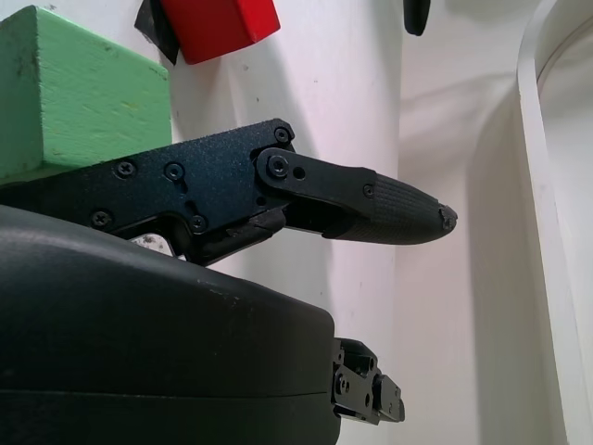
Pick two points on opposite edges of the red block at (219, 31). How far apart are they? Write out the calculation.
Physical size ≈ 5.6 cm
Edge pixels: (175, 31), (273, 31)
Apparent size = 273 − 175 = 98 px
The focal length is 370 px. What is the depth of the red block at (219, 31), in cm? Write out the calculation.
Distance = focal length × physical size ÷ apparent size = 370 × 5.6 ÷ 98 = 21.1 cm
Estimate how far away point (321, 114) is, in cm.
39.6
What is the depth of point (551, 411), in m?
0.514
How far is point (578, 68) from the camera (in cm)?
73.5
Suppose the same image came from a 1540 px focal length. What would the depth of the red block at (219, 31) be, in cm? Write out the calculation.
Distance = focal length × physical size ÷ apparent size = 1540 × 5.6 ÷ 98 = 88.0 cm
